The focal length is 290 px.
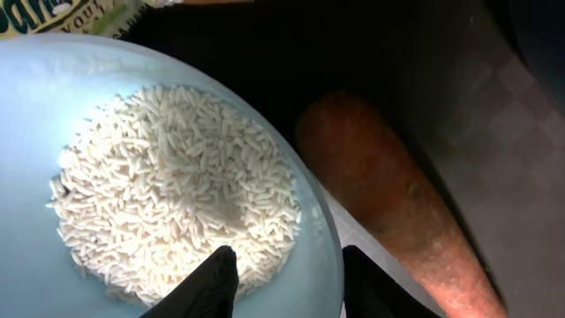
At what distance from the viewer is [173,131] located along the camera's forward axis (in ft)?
0.335

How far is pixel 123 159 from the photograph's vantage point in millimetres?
105

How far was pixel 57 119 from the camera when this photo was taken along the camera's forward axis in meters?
0.099

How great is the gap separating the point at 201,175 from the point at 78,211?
52 mm

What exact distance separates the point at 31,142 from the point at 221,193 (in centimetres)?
6.8

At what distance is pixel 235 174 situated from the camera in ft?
0.342

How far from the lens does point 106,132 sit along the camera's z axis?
4.11 inches

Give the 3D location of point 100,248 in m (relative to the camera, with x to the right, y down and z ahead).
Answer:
(-0.073, 0.035, 0.113)

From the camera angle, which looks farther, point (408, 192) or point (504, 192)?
point (504, 192)

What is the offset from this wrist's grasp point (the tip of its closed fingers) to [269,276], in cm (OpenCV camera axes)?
(-0.5, 1.3, 1.7)

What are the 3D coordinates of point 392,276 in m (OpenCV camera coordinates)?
(0.047, 0.051, 0.124)

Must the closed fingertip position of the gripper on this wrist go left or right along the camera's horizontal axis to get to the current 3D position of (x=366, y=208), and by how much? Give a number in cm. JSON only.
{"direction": "right", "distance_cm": 2.6}

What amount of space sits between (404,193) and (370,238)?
42 mm

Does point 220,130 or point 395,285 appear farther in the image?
point 220,130

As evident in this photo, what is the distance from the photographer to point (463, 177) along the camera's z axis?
10.7 centimetres

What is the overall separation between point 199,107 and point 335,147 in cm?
5.1

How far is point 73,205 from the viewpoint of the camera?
0.360ft

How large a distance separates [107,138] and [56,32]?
3.6cm

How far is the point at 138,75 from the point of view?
9.4 cm

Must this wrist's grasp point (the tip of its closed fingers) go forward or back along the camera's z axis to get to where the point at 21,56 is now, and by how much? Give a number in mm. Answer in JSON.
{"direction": "back", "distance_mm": 19}

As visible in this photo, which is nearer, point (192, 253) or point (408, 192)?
point (408, 192)

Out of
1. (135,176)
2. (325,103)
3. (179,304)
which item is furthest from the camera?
(135,176)

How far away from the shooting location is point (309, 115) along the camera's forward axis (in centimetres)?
8.4

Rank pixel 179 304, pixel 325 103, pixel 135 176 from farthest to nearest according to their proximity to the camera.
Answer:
1. pixel 135 176
2. pixel 325 103
3. pixel 179 304

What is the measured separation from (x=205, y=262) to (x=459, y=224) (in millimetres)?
98

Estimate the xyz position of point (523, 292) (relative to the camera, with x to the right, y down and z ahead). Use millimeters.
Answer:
(102, 57, 121)

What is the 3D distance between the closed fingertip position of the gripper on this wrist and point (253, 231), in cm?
1.8
